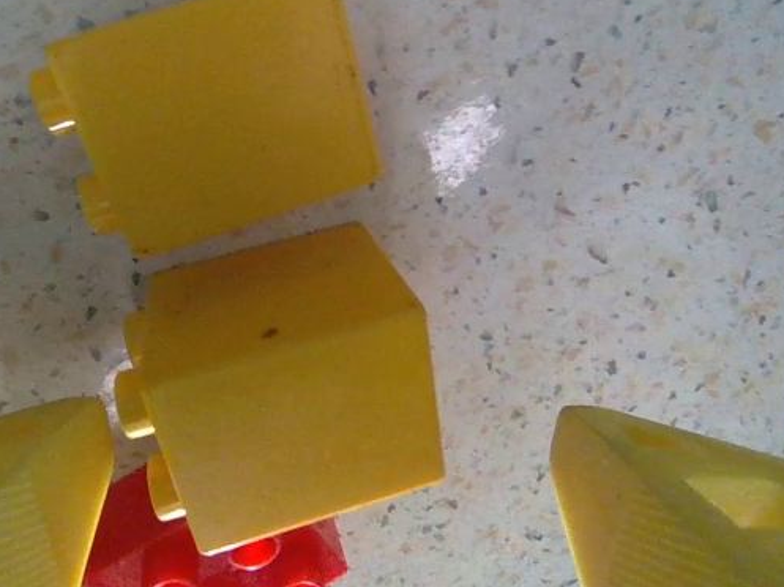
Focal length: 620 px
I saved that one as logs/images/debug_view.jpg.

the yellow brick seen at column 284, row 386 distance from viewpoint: 8 cm.
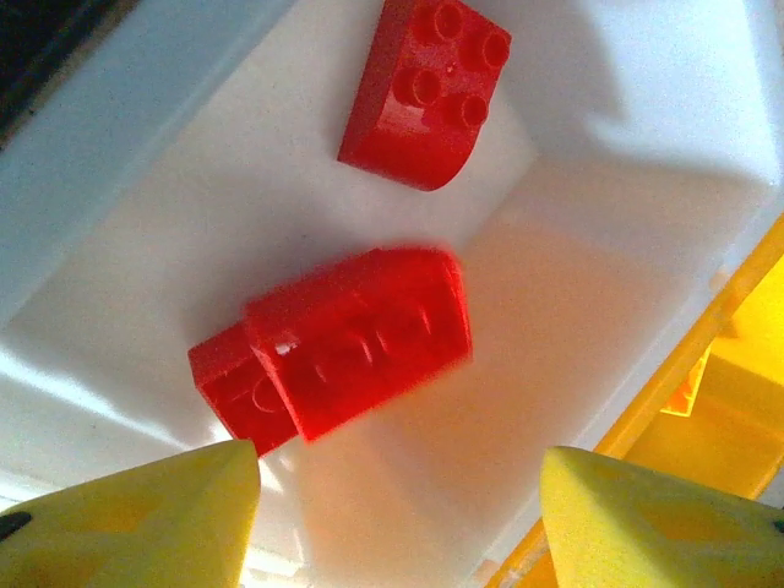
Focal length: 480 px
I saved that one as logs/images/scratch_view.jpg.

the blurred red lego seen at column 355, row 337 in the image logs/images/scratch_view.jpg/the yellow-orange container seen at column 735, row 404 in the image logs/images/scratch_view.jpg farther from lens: The yellow-orange container.
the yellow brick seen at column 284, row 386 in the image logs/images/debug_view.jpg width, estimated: 4 cm.
